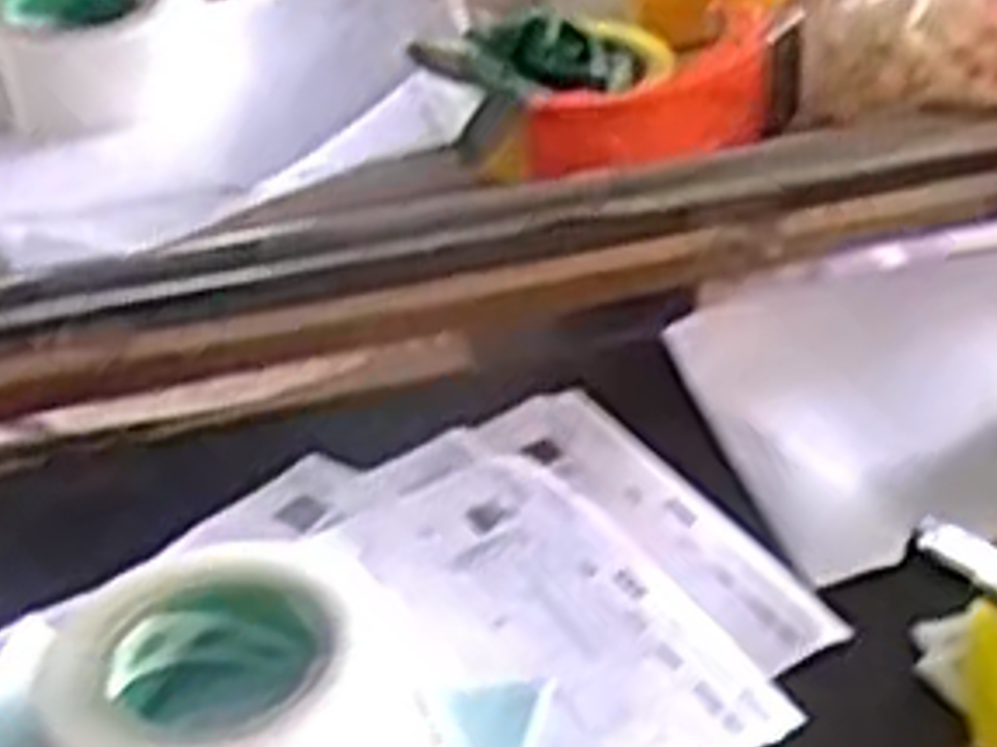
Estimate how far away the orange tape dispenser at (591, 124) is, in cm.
97.6
